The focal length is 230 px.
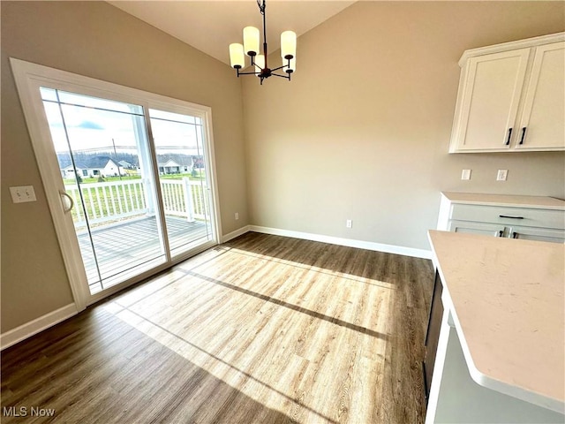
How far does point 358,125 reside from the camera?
3143 mm

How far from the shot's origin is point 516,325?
0.64 metres

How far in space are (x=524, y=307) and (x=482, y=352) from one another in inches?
12.6

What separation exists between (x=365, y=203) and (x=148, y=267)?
9.79 ft

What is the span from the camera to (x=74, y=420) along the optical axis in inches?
49.3

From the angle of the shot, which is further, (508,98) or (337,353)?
(508,98)

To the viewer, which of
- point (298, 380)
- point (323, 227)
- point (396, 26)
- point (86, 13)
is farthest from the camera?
point (323, 227)

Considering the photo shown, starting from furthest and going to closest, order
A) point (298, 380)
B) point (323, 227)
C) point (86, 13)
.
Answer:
point (323, 227) → point (86, 13) → point (298, 380)

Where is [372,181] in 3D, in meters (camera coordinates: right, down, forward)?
(1.28, -0.43, 3.20)

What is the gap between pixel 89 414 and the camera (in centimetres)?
127

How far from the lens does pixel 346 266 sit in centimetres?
293

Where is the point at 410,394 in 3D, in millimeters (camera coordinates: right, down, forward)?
(767, 1097, 1363)

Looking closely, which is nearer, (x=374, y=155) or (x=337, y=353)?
(x=337, y=353)

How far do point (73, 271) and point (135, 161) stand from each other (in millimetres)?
1232

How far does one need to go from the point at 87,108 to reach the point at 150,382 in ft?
7.72

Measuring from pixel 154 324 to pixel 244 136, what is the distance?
3102 millimetres

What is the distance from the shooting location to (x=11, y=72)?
5.28 feet

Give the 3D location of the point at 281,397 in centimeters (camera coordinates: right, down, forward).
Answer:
(-1, 111, 136)

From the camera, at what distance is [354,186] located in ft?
10.9

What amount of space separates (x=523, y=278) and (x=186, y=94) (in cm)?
343

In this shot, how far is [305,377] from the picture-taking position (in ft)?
4.84

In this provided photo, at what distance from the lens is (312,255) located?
326 cm
